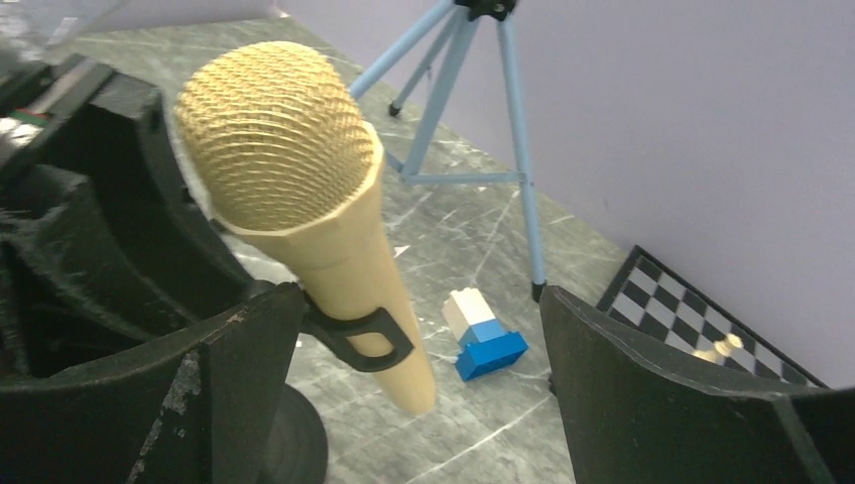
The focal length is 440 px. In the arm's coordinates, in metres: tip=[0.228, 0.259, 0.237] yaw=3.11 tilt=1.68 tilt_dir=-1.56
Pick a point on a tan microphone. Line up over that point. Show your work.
Tan microphone: pixel (280, 138)
Going straight down, the gripper lands at: (395, 343)
Offset right in the image ~ -0.047 m
Offset up in the image ~ -0.012 m (measured parallel to the ground, though from here the point appears above the landing spot)
Image right, in the arm's axes = (cos(yaw), sin(yaw)) = (cos(3.11), sin(3.11)) = (-1.000, 0.032)
Image up, in the arm's axes = (-sin(yaw), cos(yaw)) = (-0.032, -1.000)
Move = offset right * image right + offset up * image up = -0.047 * (-1.000, 0.032) + (-0.012) * (-0.032, -1.000) = (0.047, 0.010) m
New position = tip + move = (0.228, 0.259) + (0.047, 0.010) = (0.275, 0.269) m
Distance to move = sqrt(0.047**2 + 0.010**2) = 0.048 m
Lined up already (within 0.02 m)? 0.048 >= 0.02, so no
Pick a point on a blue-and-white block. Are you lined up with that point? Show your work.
Blue-and-white block: pixel (494, 347)
Going straight down, the gripper lands at: (395, 343)
Offset right in the image ~ 0.130 m
Offset up in the image ~ 0.131 m
Image right, in the arm's axes = (cos(yaw), sin(yaw)) = (cos(3.11), sin(3.11)) = (-1.000, 0.032)
Image up, in the arm's axes = (-sin(yaw), cos(yaw)) = (-0.032, -1.000)
Move = offset right * image right + offset up * image up = 0.130 * (-1.000, 0.032) + 0.131 * (-0.032, -1.000) = (-0.134, -0.127) m
New position = tip + move = (0.228, 0.259) + (-0.134, -0.127) = (0.094, 0.132) m
Distance to move = sqrt((-0.134)**2 + (-0.127)**2) = 0.185 m
Lined up (within 0.02 m)? 0.185 >= 0.02, so no
